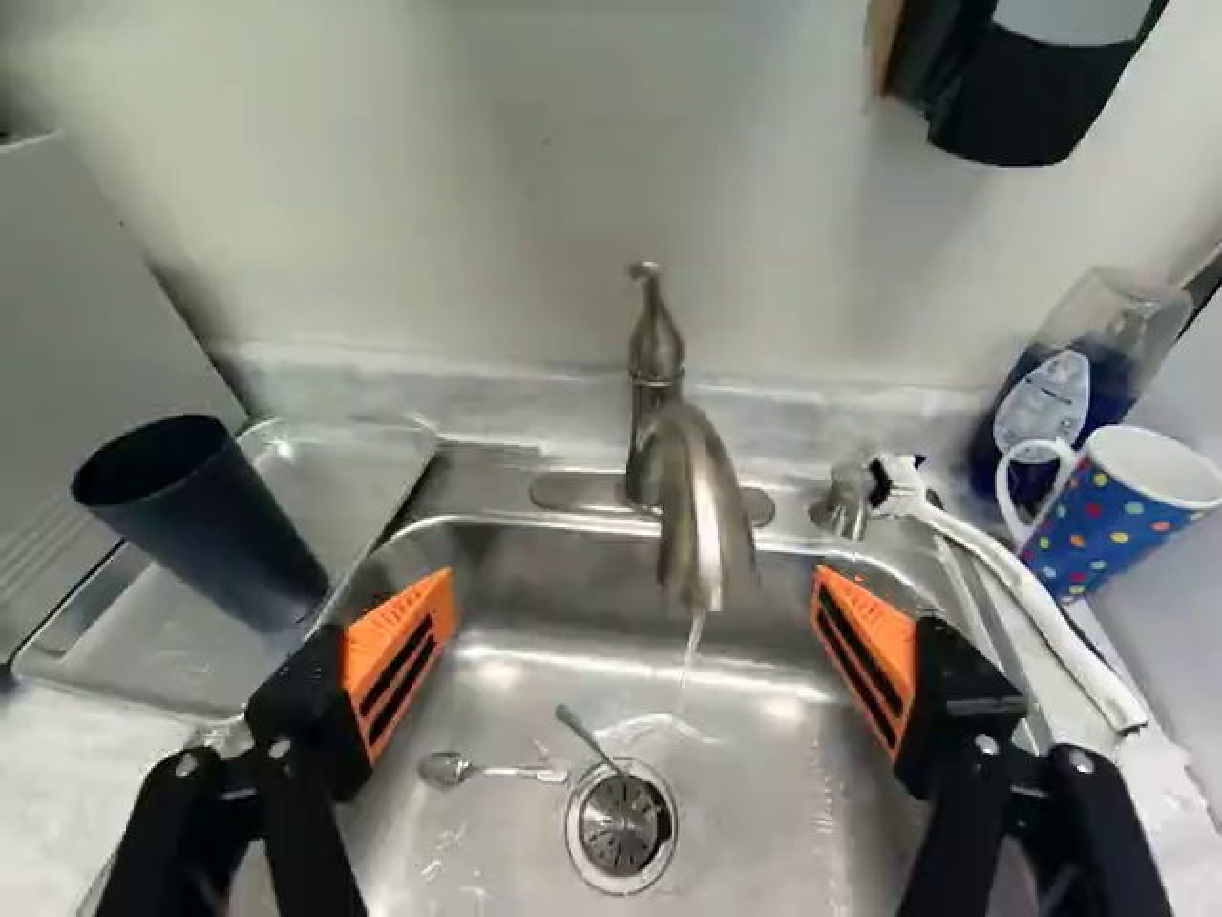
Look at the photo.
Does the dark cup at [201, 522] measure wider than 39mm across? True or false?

True

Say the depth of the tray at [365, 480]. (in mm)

Somewhere near 510mm.

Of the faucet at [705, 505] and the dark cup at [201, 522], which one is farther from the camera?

Looks like the dark cup.

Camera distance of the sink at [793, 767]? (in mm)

481mm from the camera.

